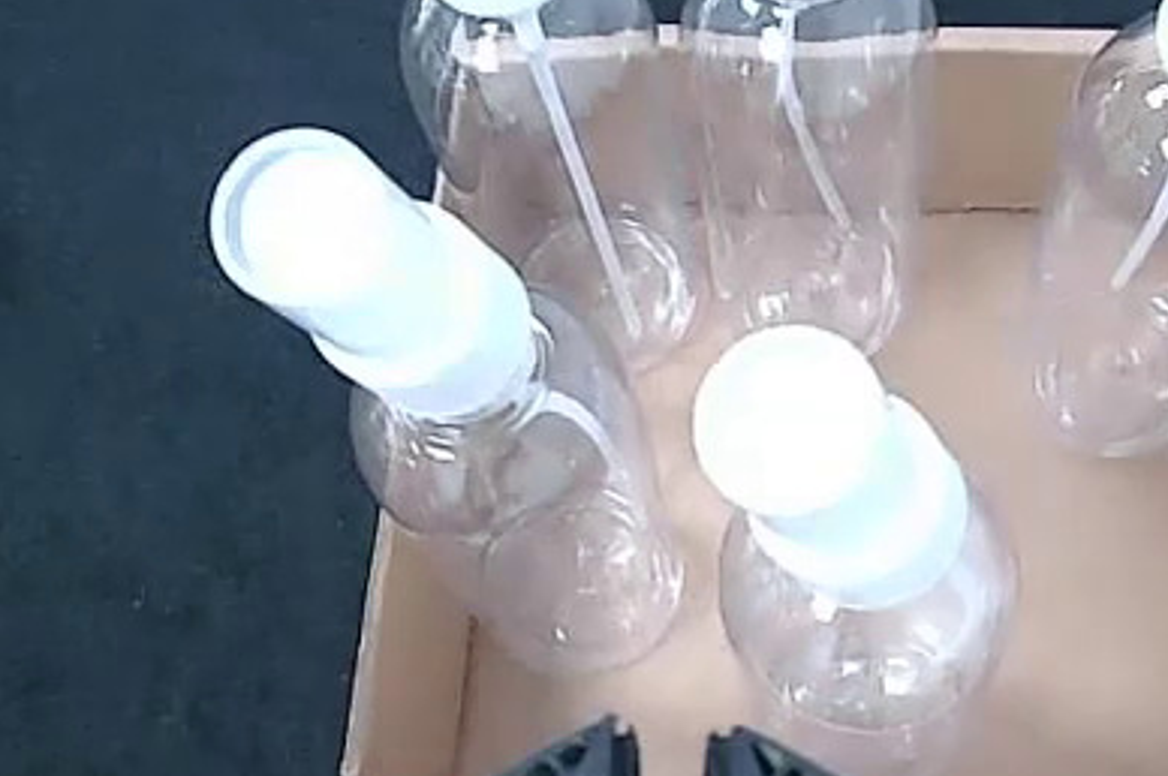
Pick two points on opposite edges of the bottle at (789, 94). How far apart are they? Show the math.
Physical size ≈ 3.8 cm
Opposite edges: (693, 94), (928, 94)
Size in pixels = 928 - 693 = 235 px
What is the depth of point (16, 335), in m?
0.28
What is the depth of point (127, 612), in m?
0.27
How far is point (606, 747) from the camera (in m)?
0.12
